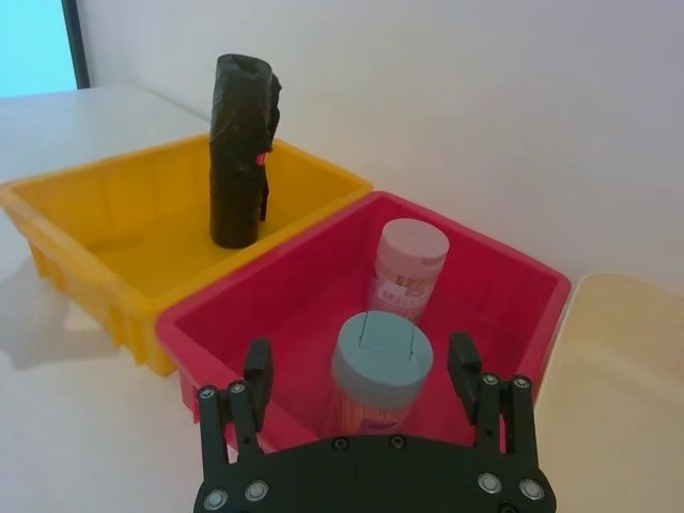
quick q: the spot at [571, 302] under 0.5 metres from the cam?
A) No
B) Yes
B)
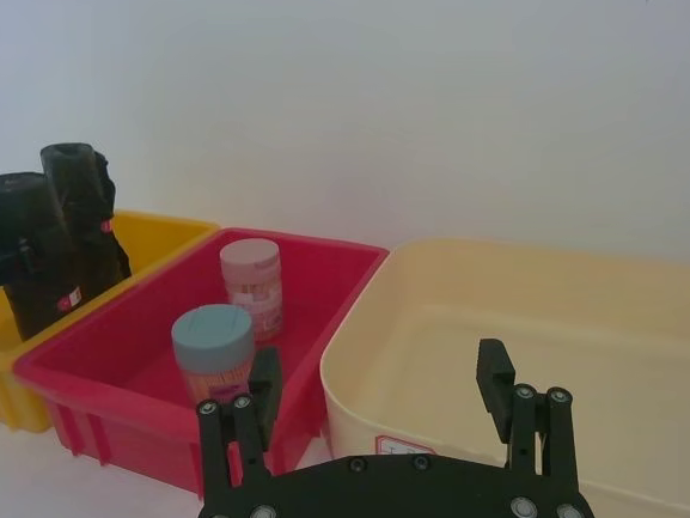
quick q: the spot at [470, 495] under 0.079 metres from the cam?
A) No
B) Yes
A)
